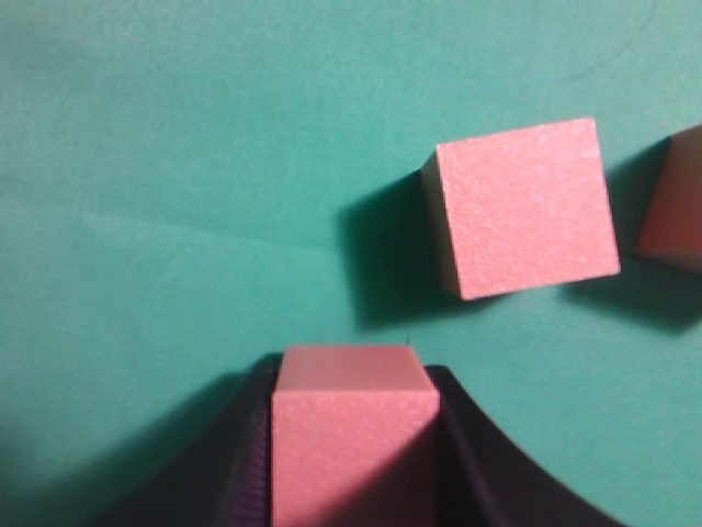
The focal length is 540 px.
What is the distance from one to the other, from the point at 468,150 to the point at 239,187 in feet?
0.195

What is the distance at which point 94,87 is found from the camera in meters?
0.137

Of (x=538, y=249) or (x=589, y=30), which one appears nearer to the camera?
(x=538, y=249)

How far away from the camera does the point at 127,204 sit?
136 mm

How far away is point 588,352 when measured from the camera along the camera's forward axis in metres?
0.133

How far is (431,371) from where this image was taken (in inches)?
4.50

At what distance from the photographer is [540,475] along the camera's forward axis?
0.078 meters

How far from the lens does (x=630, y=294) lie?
0.436 feet

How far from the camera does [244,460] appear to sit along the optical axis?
80 mm

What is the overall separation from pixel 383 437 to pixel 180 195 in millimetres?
79

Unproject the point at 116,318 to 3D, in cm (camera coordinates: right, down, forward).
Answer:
(-6.0, 1.9, 13.7)

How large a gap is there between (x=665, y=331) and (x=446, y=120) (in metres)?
0.074

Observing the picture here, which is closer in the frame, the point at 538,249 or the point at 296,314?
the point at 538,249

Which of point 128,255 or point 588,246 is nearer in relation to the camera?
point 588,246

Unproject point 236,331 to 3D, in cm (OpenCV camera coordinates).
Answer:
(-2.9, 2.2, 13.5)

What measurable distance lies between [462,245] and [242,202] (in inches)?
2.31

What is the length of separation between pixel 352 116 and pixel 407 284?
1.73 inches

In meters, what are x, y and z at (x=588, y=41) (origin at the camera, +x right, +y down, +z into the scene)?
(0.057, -0.049, 0.131)

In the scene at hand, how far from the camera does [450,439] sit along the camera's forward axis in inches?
3.43

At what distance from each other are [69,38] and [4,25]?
0.058 ft

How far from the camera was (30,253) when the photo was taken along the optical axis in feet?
0.452
